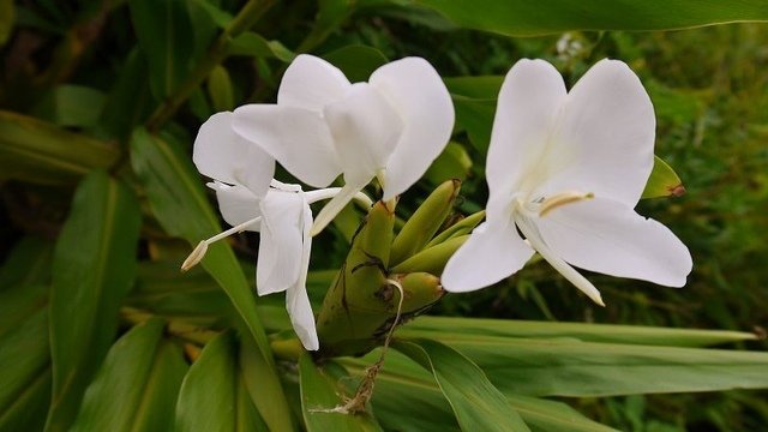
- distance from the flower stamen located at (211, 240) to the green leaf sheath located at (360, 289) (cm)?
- 5.3 cm
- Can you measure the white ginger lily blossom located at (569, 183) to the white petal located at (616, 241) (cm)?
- 2.2 cm
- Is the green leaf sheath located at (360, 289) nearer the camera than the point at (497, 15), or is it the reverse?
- the green leaf sheath located at (360, 289)
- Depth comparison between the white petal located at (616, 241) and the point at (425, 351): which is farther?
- the point at (425, 351)
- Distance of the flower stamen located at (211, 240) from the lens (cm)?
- 37.6 cm
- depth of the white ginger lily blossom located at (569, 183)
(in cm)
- 34.9 cm
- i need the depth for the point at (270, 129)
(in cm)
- 34.3 cm
